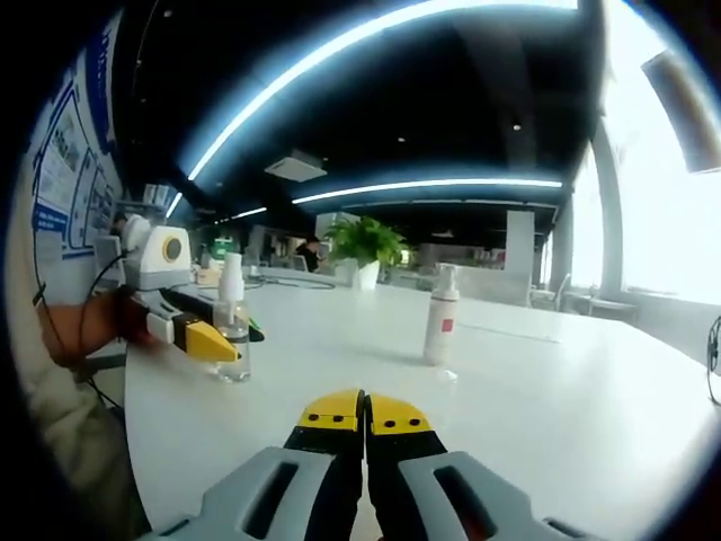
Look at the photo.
further back: point column 352, row 204 or point column 300, row 312:
point column 352, row 204
point column 197, row 200 depth estimate:
4.3 m
point column 346, row 340 observed depth:
0.3 m
point column 300, row 312 → point column 286, row 141 length:
3.5 m
greater camera distance (point column 232, row 131, point column 286, row 141):
point column 286, row 141
point column 439, row 179 depth:
3.7 m
